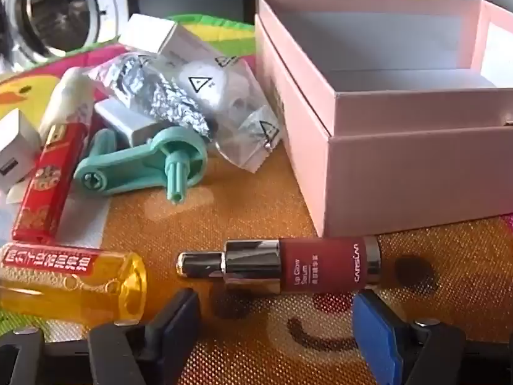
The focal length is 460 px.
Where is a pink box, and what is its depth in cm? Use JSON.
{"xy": [394, 97], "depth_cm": 17.2}
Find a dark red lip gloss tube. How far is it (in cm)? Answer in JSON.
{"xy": [260, 264], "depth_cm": 16.6}
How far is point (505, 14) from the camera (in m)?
0.32
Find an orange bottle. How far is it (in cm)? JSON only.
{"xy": [71, 284], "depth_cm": 15.1}
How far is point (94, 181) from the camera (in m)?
0.23
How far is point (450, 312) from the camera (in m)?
0.17
